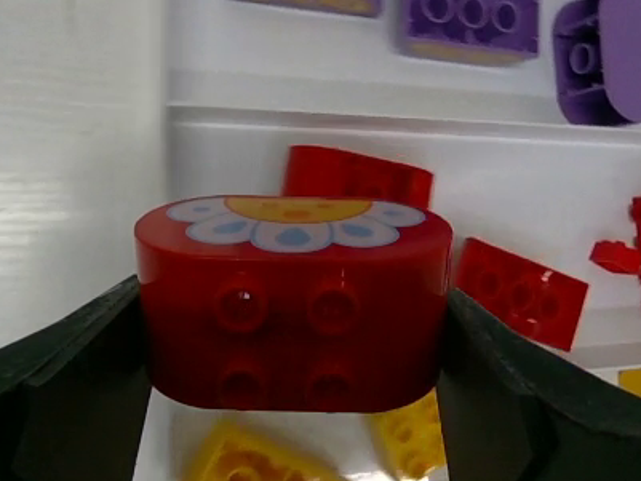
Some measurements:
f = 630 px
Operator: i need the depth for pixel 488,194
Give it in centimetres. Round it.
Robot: It's roughly 28 centimetres from the lens.
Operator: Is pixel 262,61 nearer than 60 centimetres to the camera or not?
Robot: Yes.
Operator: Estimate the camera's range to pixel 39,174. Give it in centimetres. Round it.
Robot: That's 23 centimetres.
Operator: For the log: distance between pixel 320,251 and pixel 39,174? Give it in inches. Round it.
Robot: Around 6 inches, point to point.
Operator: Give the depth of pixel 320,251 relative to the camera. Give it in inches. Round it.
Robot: Estimated at 4 inches.
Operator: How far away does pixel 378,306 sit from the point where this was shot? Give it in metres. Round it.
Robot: Depth: 0.11 metres.
